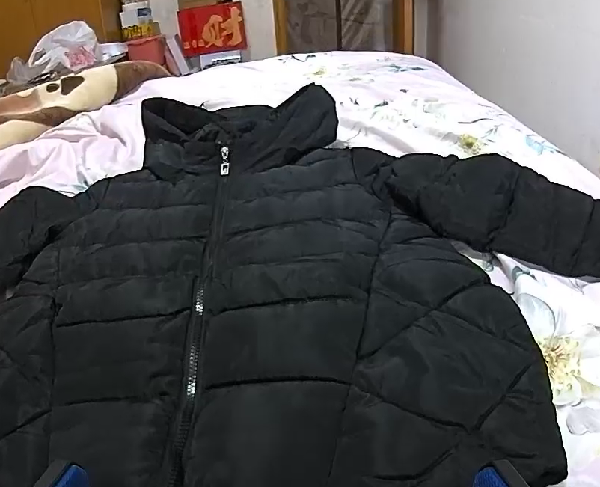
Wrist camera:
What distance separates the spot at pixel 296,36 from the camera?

3.017 m

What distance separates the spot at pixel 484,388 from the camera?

0.269 m

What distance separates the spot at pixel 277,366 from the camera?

0.313 m

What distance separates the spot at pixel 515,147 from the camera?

0.598 m

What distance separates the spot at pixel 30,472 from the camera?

0.244 m

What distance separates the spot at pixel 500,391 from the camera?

0.265 m

